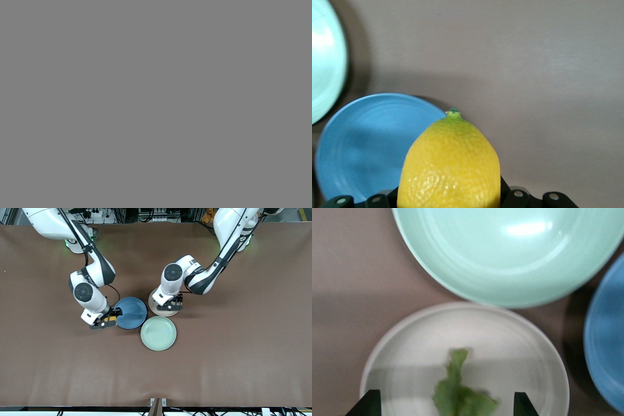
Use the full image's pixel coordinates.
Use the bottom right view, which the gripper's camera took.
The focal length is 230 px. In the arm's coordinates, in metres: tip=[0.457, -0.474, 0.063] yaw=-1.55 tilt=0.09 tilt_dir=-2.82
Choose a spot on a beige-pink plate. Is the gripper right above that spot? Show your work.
Beige-pink plate: at (518, 343)
Where the gripper would land: (449, 371)
Gap right in the picture ≈ 0.066 m
Gap up in the picture ≈ 0.026 m
Picture right, in the arm's axes = (cos(yaw), sin(yaw)) = (cos(-1.55), sin(-1.55)) = (0.021, -1.000)
Picture up, in the arm's axes = (-sin(yaw), cos(yaw)) = (1.000, 0.021)
Move = gap right · picture right + gap up · picture up = 0.066 · (0.021, -1.000) + 0.026 · (1.000, 0.021) = (0.027, -0.065) m
Target = tip + move = (0.457, -0.474) + (0.027, -0.065) = (0.484, -0.539) m
Distance to move = √(0.027² + (-0.065)²) = 0.070 m
Lined up (within 0.02 m)? 0.070 ≥ 0.02, so no
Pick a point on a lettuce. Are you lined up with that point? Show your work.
Lettuce: at (461, 408)
Where the gripper would land: (449, 371)
Gap right in the picture ≈ 0.010 m
Gap up in the picture ≈ -0.028 m
Picture right, in the arm's axes = (cos(yaw), sin(yaw)) = (cos(-1.55), sin(-1.55)) = (0.021, -1.000)
Picture up, in the arm's axes = (-sin(yaw), cos(yaw)) = (1.000, 0.021)
Move = gap right · picture right + gap up · picture up = 0.010 · (0.021, -1.000) + (-0.028) · (1.000, 0.021) = (-0.028, -0.011) m
Target = tip + move = (0.457, -0.474) + (-0.028, -0.011) = (0.429, -0.485) m
Distance to move = √((-0.028)² + (-0.011)²) = 0.030 m
Lined up (within 0.02 m)? 0.030 ≥ 0.02, so no
